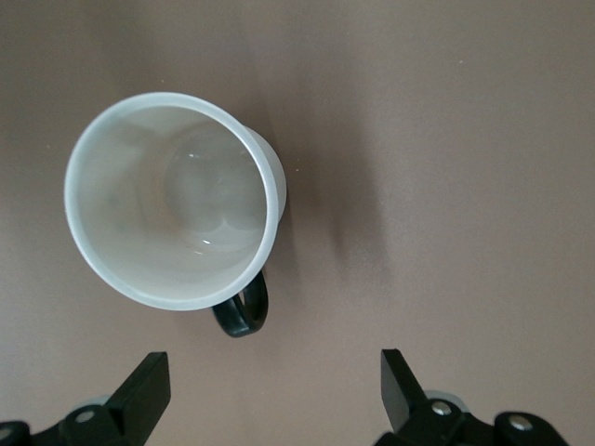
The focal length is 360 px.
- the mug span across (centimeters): 9.8
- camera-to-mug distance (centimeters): 24.3
